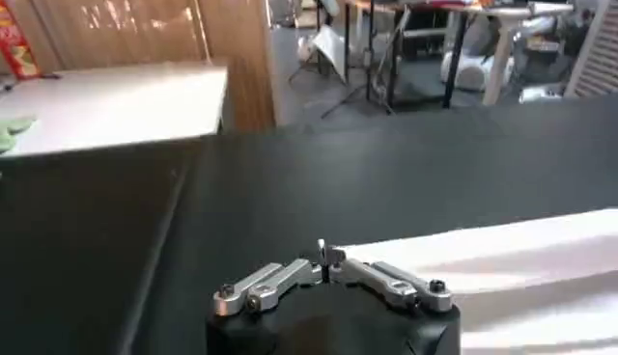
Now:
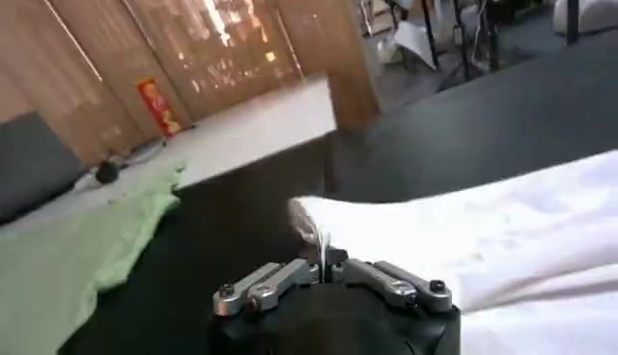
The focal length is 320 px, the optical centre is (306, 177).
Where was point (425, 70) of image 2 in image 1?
[335, 79]
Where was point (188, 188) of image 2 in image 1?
[19, 158]
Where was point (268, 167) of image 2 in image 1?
[127, 157]
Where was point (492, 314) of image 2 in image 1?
out of view
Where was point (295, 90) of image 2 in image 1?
[192, 70]
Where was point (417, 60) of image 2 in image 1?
[331, 67]
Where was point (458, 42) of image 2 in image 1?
[365, 65]
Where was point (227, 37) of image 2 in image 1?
out of view
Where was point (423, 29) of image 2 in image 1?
[342, 39]
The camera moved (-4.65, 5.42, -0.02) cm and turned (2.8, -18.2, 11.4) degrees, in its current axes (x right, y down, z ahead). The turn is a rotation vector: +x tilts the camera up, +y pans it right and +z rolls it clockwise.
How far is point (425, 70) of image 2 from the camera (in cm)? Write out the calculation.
In image 1: (335, 79)
Lens distortion: small
Corrected for the turn = (335, 79) rotated by (-2.8, 18.2, -11.4) degrees = (422, 75)
Shift in y = 75 - 70 = 5 px, too small to triangulate
Estimated depth: about 332.6 cm
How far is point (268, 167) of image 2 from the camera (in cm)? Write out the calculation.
In image 1: (127, 157)
Lens distortion: small
Corrected for the turn = (127, 157) rotated by (-2.8, 18.2, -11.4) degrees = (244, 196)
Shift in y = 196 - 167 = 29 px
Pixels from centre = 196 - 177 = 19 px
Depth = (focal length * move down - pixels from centre * move ahead) / shift = (320 * 5.42 - 19 * (-0.02)) / 29 = (1734.4 - (-0.38)) / 29 = 1734.78 / 29 = 59.8 cm
